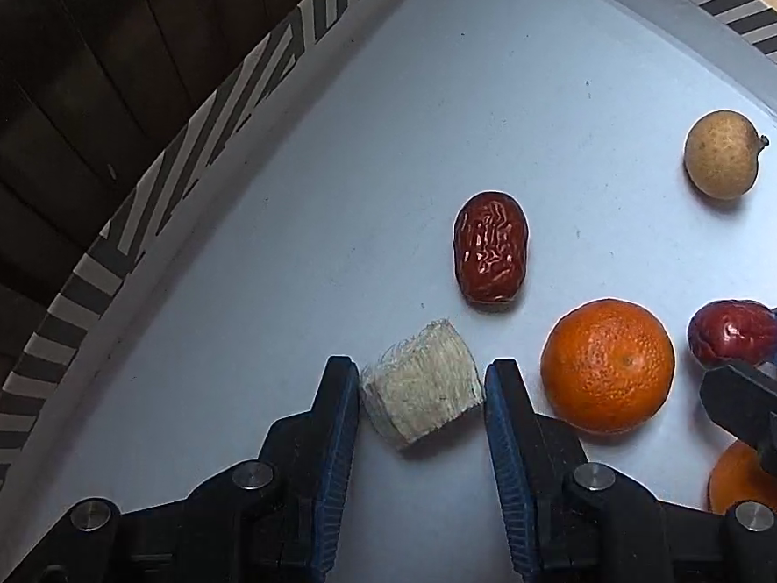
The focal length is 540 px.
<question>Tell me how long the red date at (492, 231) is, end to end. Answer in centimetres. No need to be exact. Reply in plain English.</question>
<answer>At full length, the red date at (492, 231) measures close to 3 centimeters.</answer>
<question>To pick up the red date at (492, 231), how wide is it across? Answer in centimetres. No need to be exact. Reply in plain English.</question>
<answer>The breadth of the red date at (492, 231) is about 2 centimeters.</answer>
